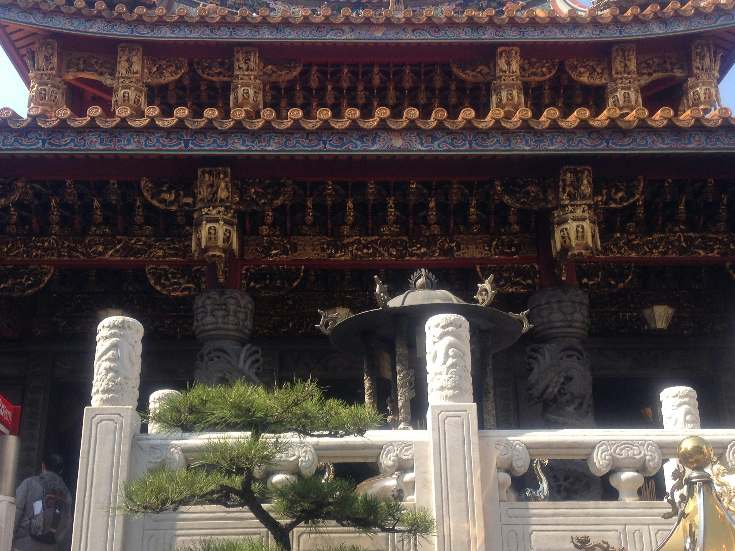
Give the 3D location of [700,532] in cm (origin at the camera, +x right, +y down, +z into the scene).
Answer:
(123, 95, 328)

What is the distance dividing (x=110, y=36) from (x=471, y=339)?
22.9 ft

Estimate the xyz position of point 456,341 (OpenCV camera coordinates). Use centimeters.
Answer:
(51, 38, 507)

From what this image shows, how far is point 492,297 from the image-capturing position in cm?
631

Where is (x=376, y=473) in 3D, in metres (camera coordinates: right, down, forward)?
(0.07, 1.50, 6.71)

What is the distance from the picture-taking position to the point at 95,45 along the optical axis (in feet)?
36.7

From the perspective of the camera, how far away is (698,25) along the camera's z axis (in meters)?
10.9

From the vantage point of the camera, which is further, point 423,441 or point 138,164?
point 138,164

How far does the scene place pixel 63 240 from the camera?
896 centimetres

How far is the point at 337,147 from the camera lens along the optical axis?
8077 mm

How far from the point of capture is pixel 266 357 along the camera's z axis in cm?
1044

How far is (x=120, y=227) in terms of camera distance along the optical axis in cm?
895

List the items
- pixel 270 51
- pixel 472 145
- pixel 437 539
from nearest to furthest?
pixel 437 539 < pixel 472 145 < pixel 270 51

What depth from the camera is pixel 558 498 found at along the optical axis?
7.55 meters

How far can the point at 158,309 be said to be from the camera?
10.4 metres

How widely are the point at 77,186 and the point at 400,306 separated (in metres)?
4.29

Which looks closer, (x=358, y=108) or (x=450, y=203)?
(x=450, y=203)

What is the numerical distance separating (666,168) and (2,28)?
8105 mm

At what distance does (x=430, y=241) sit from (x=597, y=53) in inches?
158

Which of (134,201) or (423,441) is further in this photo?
(134,201)

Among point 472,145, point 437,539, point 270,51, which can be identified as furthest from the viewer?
point 270,51

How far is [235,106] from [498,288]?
404 cm

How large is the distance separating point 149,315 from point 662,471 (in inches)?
234
